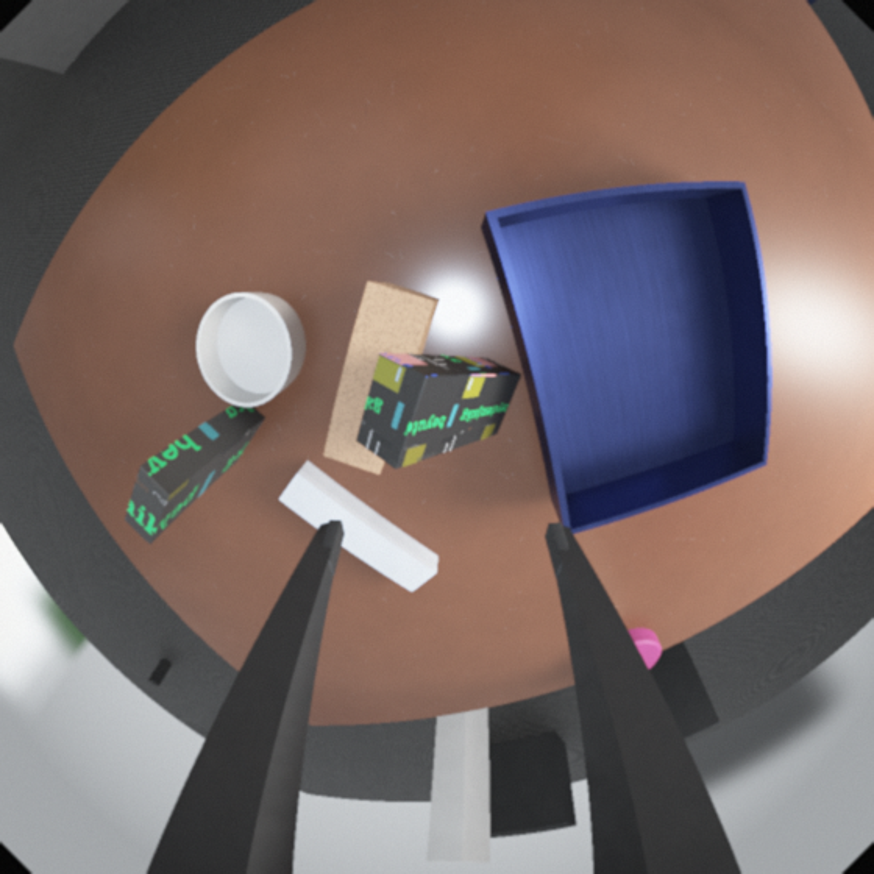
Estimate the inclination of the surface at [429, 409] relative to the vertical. 33 deg
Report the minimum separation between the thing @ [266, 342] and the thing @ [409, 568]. 0.054 m
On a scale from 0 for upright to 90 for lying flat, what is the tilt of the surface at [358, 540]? 90 deg
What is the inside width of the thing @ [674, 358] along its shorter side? 0.156 m
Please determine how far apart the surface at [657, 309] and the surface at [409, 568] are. 0.251 m
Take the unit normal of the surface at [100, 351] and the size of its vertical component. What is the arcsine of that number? 90 deg
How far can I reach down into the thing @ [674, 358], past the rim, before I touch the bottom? 0.040 m
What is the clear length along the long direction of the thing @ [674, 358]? 0.182 m
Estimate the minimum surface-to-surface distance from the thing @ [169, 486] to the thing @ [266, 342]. 0.006 m
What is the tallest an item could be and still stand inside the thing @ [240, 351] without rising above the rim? 0.020 m
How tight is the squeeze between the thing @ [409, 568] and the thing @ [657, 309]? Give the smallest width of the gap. 0.099 m
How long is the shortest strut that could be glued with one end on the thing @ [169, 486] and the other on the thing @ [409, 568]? 0.043 m
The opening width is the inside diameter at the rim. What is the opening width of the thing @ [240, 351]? 0.068 m
